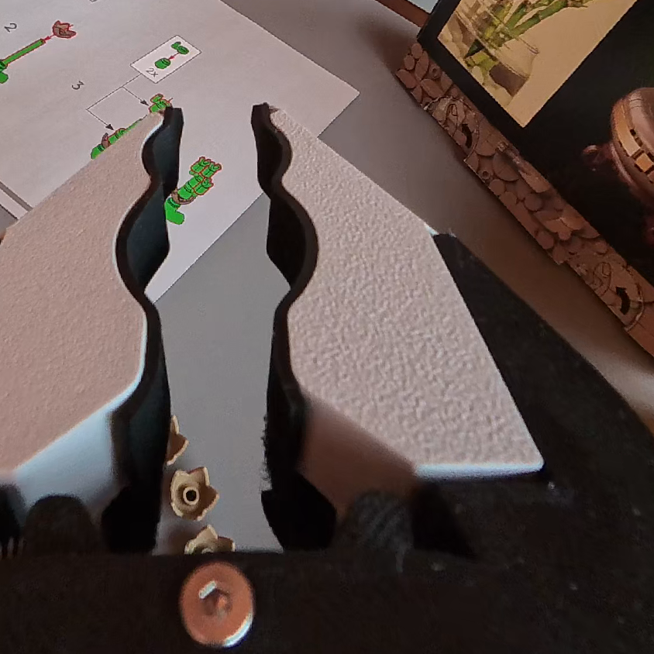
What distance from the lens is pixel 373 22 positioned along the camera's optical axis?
0.347m

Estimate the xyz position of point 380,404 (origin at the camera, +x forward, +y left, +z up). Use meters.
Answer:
(0.077, -0.005, -0.007)

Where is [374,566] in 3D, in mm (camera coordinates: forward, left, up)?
(60, -3, -19)

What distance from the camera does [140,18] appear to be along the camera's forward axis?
280 millimetres

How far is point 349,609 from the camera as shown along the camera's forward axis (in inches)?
2.28

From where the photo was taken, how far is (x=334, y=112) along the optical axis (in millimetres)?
301

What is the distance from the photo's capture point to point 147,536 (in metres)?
0.192

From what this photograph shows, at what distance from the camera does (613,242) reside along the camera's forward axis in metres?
0.282

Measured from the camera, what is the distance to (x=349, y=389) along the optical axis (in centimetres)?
7.7

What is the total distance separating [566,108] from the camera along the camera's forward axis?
0.269 meters

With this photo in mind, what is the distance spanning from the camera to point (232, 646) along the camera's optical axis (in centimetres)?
5.6
